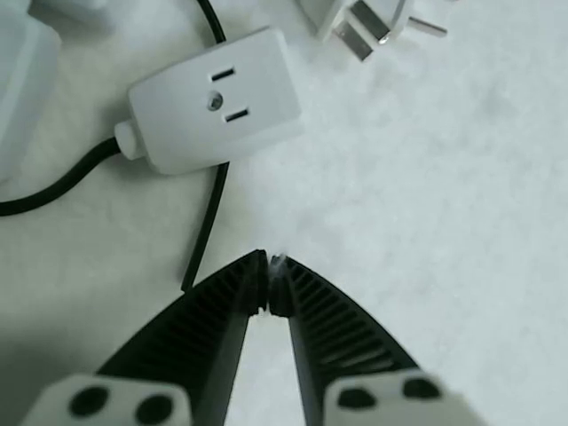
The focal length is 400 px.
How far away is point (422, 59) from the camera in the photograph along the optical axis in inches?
5.84

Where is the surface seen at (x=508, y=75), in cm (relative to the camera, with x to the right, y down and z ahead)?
(8.4, -5.3, 15.6)

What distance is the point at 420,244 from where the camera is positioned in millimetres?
152

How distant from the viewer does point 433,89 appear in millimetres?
150

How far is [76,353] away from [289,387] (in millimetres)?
73

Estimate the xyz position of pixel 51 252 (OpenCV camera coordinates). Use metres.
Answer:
(-0.076, 0.012, 0.127)

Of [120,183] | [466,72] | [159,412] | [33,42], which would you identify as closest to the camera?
[159,412]

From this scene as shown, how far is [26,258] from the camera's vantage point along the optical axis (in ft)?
0.412

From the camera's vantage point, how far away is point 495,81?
0.508ft

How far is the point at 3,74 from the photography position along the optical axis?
4.06 inches

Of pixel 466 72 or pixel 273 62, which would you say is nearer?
pixel 273 62

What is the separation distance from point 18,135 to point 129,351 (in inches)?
2.74

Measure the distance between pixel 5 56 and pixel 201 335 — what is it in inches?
3.40

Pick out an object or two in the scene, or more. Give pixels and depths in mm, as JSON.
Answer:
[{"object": "thin black lead", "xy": [209, 217], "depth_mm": 133}, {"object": "white grounded outlet", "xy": [214, 101], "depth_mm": 109}, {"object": "white plug", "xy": [364, 27], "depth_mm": 132}]

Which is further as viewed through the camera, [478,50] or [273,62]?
[478,50]

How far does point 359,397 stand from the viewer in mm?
74

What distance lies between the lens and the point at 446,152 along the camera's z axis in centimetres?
15.2

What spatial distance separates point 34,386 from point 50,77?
0.097m
